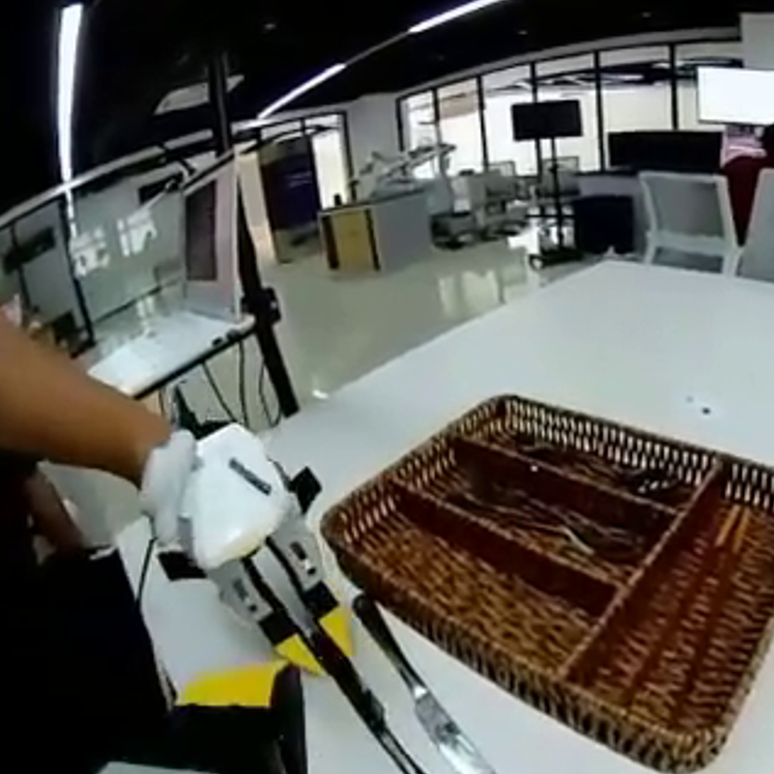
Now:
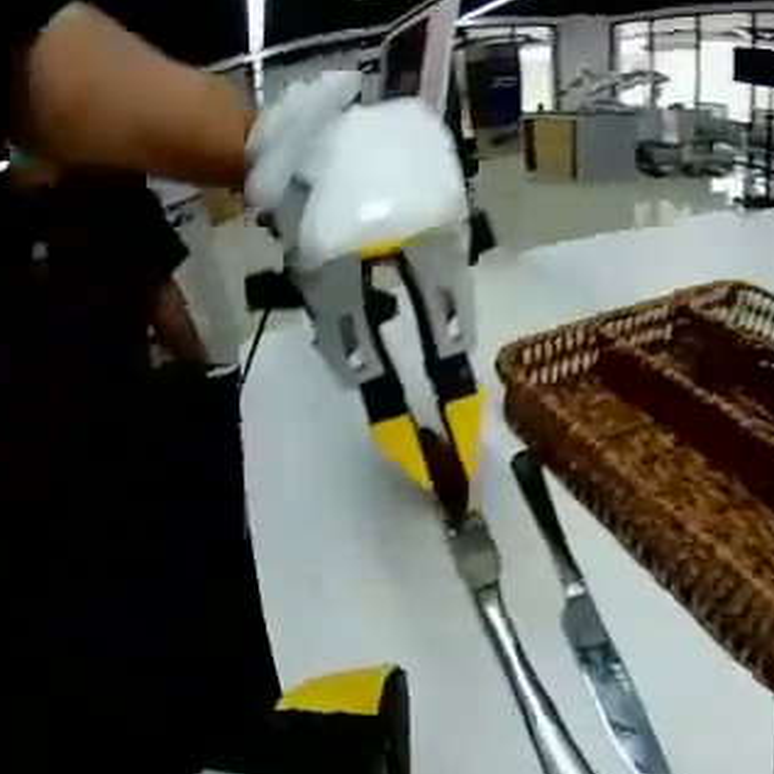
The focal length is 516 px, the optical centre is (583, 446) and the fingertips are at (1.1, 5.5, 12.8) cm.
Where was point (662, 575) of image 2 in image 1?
[474, 665]
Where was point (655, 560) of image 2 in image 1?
[466, 655]
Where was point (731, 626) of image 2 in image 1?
[527, 690]
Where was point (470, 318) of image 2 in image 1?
[314, 555]
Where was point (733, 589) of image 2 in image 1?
[514, 667]
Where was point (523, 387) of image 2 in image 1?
[346, 547]
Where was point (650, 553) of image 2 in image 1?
[461, 651]
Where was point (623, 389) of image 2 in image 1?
[423, 522]
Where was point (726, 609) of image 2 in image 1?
[517, 680]
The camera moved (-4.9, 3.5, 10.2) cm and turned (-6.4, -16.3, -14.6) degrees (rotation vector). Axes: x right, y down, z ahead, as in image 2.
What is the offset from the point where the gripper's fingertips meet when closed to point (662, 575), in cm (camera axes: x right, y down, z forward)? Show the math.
In image 1: (474, 665)
Lens distortion: too large to triangulate
Depth by eye ≈ 24.7 cm
Right of the camera ≈ 3.9 cm
Down from the camera ≈ 6.3 cm
From the fingertips = (right, down, depth) − fingertips = (3.9, 6.3, 24.7) − (1.1, 5.5, 12.8) = (2.8, 0.8, 11.9) cm
Between the fingers? no
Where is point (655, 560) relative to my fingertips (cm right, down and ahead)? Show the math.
In image 1: (466, 655)
Lens distortion: too large to triangulate
Depth by eye ≈ 24.9 cm
Right of the camera ≈ 3.6 cm
Down from the camera ≈ 5.6 cm
From the fingertips = (right, down, depth) − fingertips = (3.6, 5.6, 24.9) − (1.1, 5.5, 12.8) = (2.5, 0.1, 12.1) cm
Between the fingers? no
